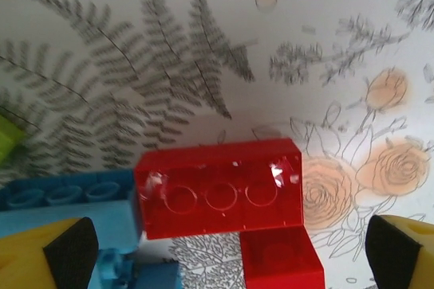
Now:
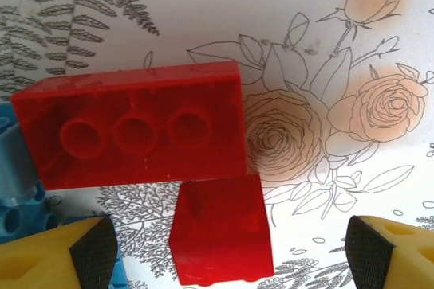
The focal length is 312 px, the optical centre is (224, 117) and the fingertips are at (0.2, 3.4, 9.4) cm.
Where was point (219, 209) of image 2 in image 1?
[278, 253]
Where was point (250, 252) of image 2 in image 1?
[309, 286]
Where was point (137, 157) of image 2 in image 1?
[220, 212]
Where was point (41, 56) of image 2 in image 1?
[140, 135]
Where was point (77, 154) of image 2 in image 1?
[176, 211]
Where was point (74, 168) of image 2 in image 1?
[172, 222]
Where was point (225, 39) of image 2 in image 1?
[280, 121]
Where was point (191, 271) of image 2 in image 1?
out of view
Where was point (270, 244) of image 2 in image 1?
[323, 279]
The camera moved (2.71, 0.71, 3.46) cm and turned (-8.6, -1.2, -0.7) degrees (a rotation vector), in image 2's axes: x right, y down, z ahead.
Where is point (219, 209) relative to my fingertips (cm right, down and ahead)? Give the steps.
In image 1: (278, 253)
Lens distortion: small
With the camera's turn undone = (278, 253) rotated by (8.6, 1.2, 0.7) degrees = (280, 201)
Shift in x = 280 − 219 = 61 px
Pixels from centre = 280 − 224 = 56 px
Depth = (focal length × move right − pixels from centre × move ahead) / shift = (312 × 2.71 − 56 × 3.46) / 61 = (845.52 − 193.76) / 61 = 651.76 / 61 = 10.7 cm
Right of the camera = (x − centre x) × depth / focal length = (219 − 224) × 10.7 / 312 = -0.2 cm
Down from the camera = (y − centre y) × depth / focal length = (209 − 117) × 10.7 / 312 = 3.2 cm
Offset = (right, down, depth) − fingertips = (-0.2, 3.2, 10.7) − (0.2, 3.4, 9.4) = (-0.4, -0.2, 1.3) cm
Is that point where the fingertips would close? maybe
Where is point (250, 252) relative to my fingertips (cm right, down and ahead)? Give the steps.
In image 1: (309, 286)
Lens distortion: small
With the camera's turn undone = (309, 286) rotated by (8.6, 1.2, 0.7) degrees = (309, 231)
Shift in x = 309 − 250 = 59 px
Pixels from centre = 309 − 224 = 85 px
Depth = (focal length × move right − pixels from centre × move ahead) / shift = (312 × 2.71 − 85 × 3.46) / 59 = (845.52 − 294.1) / 59 = 551.42 / 59 = 9.3 cm
Right of the camera = (x − centre x) × depth / focal length = (250 − 224) × 9.3 / 312 = 0.8 cm
Down from the camera = (y − centre y) × depth / focal length = (252 − 117) × 9.3 / 312 = 4.0 cm
Offset = (right, down, depth) − fingertips = (0.8, 4.0, 9.3) − (0.2, 3.4, 9.4) = (0.6, 0.6, -0.1) cm
Is that point where the fingertips would close? yes
